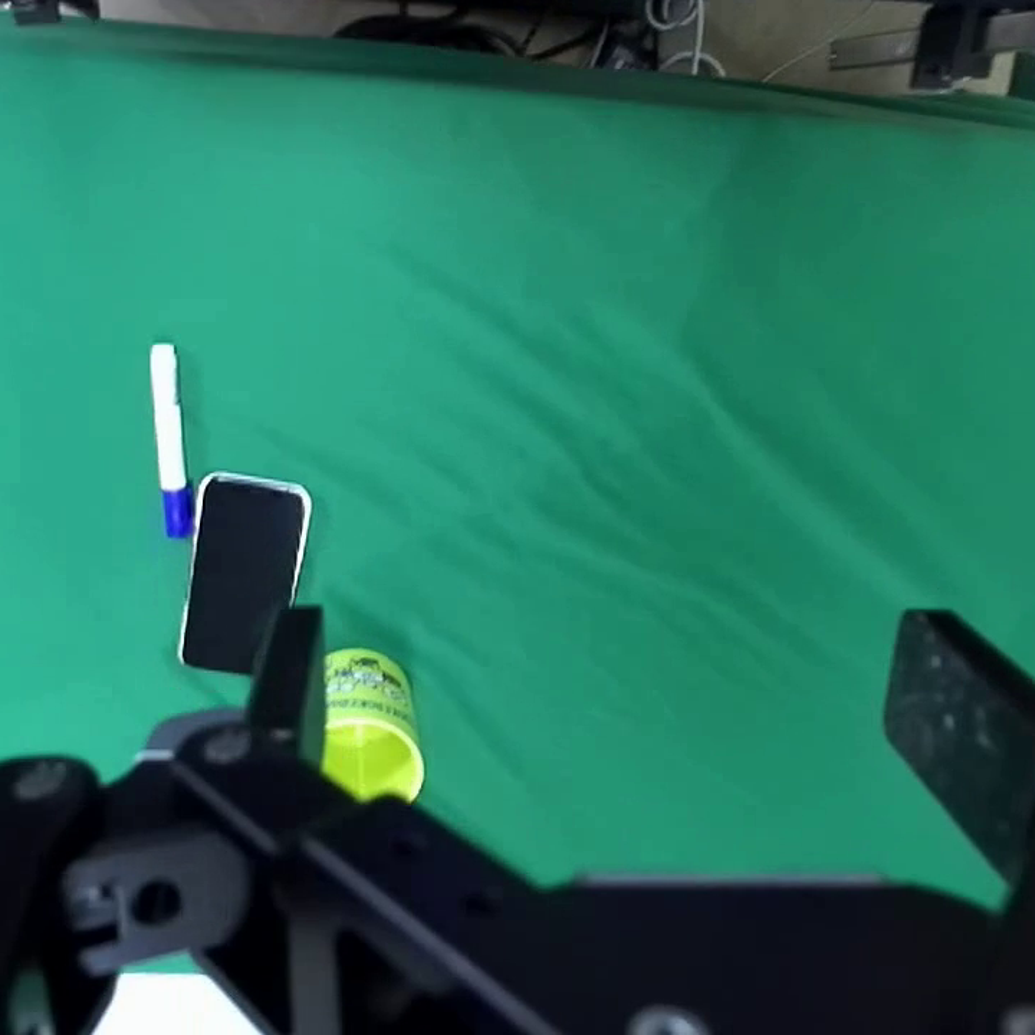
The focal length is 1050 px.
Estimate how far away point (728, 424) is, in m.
0.723
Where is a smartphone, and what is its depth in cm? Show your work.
Pixel: (255, 508)
Opposite edges: (192, 566), (295, 584)
Span in the image = √((295 - 192)² + (584 - 566)²) = 105 px
True span ≈ 7.2 cm
Depth = focal length · true span / span in the image = 1050 · 7.2 / 105 = 72.0 cm
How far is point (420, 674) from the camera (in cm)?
77.8
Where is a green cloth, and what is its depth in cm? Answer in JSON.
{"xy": [720, 368], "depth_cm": 70.7}
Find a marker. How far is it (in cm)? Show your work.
Pixel: (171, 462)
Opposite edges: (158, 344), (181, 538)
Span in the image = √((181 - 158)² + (538 - 344)²) = 195 px
True span ≈ 13.2 cm
Depth = focal length · true span / span in the image = 1050 · 13.2 / 195 = 71.1 cm
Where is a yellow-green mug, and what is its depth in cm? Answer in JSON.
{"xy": [370, 752], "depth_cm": 75.0}
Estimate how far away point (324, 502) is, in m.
0.719
